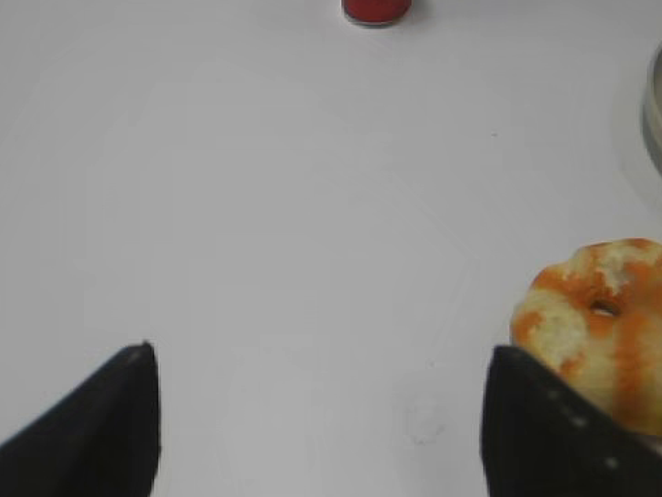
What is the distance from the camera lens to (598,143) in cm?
42.5

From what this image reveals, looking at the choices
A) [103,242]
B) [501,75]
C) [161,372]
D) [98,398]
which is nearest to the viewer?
[98,398]

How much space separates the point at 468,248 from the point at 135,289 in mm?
188

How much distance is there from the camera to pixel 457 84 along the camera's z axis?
1.522ft

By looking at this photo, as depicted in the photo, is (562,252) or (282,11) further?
(282,11)

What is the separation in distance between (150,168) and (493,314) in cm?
23.0

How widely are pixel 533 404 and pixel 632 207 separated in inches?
13.09

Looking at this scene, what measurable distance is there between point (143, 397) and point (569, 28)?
1.544 ft

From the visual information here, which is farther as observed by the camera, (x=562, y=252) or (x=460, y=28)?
(x=460, y=28)

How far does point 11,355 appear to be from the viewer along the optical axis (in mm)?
355

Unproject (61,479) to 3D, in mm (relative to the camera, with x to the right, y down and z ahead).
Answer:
(-31, 27, 79)

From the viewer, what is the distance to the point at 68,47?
50.8cm

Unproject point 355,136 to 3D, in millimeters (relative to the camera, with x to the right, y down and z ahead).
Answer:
(16, -73, 439)

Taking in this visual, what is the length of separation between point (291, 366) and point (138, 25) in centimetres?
32.2

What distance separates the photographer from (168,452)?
320 millimetres

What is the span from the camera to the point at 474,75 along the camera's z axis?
0.469 m

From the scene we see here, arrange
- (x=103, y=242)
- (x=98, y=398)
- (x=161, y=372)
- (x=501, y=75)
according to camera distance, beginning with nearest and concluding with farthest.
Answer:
(x=98, y=398) < (x=161, y=372) < (x=103, y=242) < (x=501, y=75)

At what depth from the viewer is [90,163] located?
0.436 meters

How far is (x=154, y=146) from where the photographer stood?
442mm

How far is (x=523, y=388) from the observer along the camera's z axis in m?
0.102

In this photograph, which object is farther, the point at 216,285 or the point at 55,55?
the point at 55,55

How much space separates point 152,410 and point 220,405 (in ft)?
0.740

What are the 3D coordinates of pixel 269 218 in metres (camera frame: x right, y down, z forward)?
(-0.037, -0.018, 0.402)
